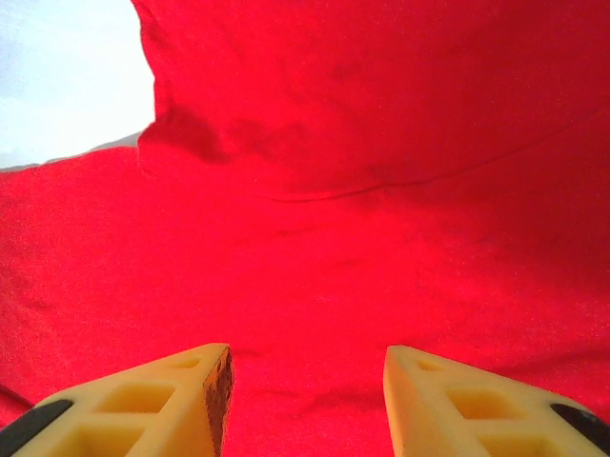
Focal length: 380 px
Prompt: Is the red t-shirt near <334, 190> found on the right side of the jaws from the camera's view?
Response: yes

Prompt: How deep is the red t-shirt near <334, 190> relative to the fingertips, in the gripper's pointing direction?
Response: 0.071 metres along the approach axis.

